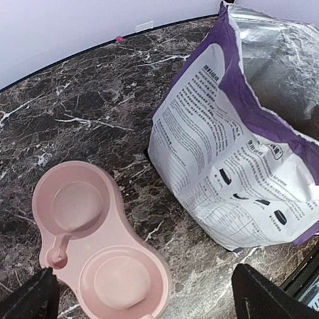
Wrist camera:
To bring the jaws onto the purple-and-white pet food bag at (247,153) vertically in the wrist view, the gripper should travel 17 millimeters up.
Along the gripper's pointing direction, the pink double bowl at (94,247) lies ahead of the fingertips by 173 millimeters.
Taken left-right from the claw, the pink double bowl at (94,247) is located 72 millimeters left.
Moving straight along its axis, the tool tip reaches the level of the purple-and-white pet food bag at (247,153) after 111 millimeters.
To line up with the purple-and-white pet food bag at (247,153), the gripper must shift right.
